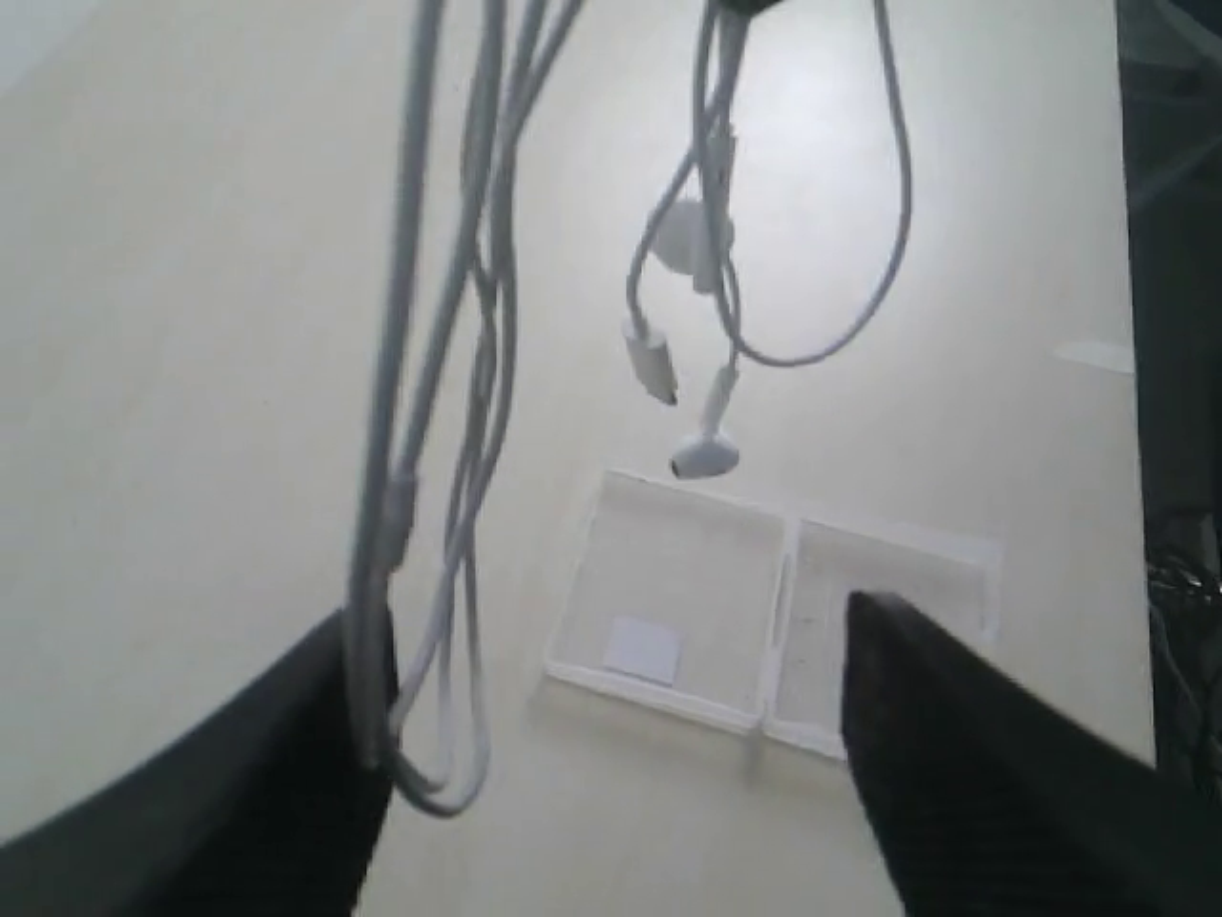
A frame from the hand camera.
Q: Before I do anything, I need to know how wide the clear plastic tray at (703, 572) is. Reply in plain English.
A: From the image, the width of the clear plastic tray at (703, 572) is estimated at 9.0 centimeters.
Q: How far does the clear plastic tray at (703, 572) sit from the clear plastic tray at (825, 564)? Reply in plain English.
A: The actual distance between the clear plastic tray at (825, 564) and the clear plastic tray at (703, 572) is close to 5.8 centimeters.
